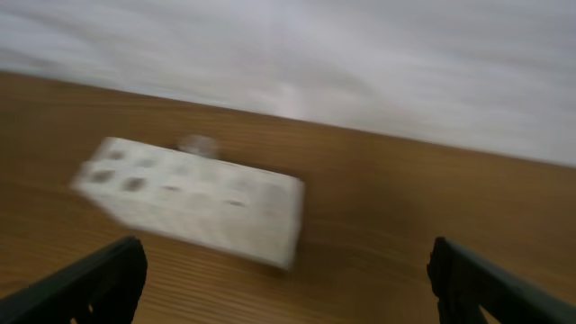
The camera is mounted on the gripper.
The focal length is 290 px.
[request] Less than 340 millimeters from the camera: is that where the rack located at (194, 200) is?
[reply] yes
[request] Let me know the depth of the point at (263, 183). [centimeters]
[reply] The point at (263, 183) sits about 24.6 centimeters away.
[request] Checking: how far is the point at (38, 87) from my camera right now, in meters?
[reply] Close to 0.442 meters.
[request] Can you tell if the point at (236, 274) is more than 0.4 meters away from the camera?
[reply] no
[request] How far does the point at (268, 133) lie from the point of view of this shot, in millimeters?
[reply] Maybe 394 millimeters.
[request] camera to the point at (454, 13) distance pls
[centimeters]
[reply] About 25.0 centimeters from the camera.
